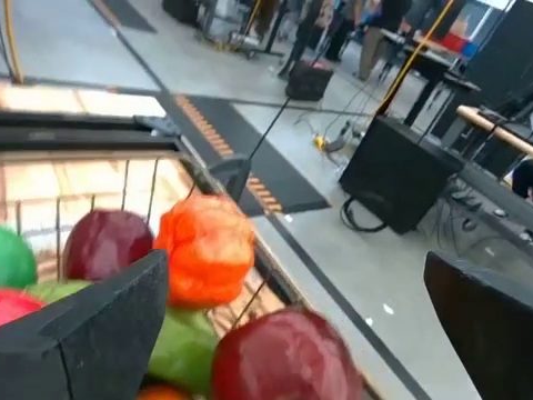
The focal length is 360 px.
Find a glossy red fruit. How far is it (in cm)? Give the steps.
Position in the image: (283, 356)
Opposite edges: (215, 354), (349, 354)
Apparent size = 349 - 215 = 134 px
Physical size ≈ 6.9 cm
Distance from the camera = focal length * physical size / apparent size = 360 * 6.9 / 134 = 18.5 cm
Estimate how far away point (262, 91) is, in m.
3.576
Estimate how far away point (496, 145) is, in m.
2.404
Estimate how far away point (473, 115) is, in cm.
213.5
